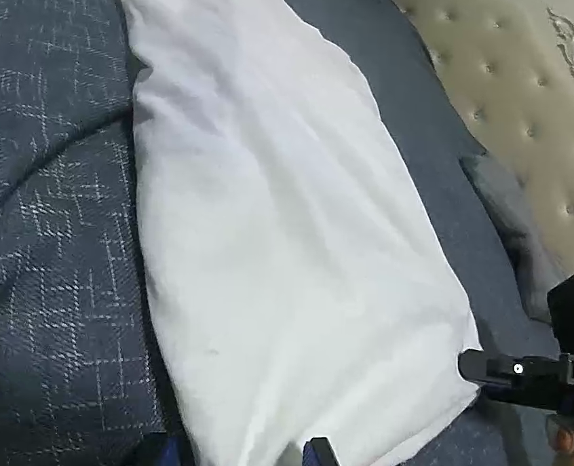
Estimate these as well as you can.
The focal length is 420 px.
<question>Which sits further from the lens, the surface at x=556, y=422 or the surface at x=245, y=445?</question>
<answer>surface at x=556, y=422</answer>
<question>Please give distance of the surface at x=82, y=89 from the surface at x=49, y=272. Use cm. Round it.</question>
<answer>7</answer>
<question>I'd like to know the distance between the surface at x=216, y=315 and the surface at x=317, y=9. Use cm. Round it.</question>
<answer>52</answer>
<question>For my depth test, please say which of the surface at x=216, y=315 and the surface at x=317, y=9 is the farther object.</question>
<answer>surface at x=317, y=9</answer>
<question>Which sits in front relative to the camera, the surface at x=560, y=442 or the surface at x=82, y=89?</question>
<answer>surface at x=82, y=89</answer>
